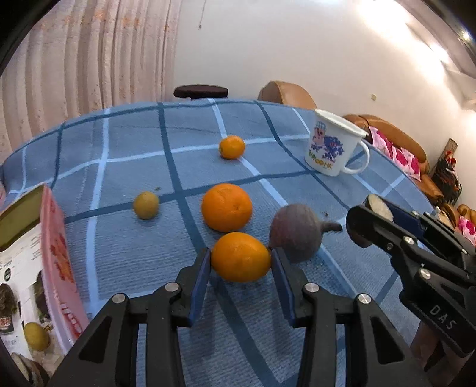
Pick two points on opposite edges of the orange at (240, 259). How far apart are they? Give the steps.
Physical span ≈ 3.3 cm
Opposite edges: (240, 232), (240, 282)
Span in pixels = 282 − 232 = 50 px
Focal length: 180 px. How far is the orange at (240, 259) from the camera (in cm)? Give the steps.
Depth = focal length × physical span / span in pixels = 180 × 3.3 / 50 = 11.9 cm
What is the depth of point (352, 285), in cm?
13.7
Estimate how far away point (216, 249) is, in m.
0.12
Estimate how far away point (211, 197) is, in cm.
15.9
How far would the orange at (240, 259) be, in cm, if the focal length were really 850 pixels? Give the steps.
Depth = focal length × physical span / span in pixels = 850 × 3.3 / 50 = 56.1 cm
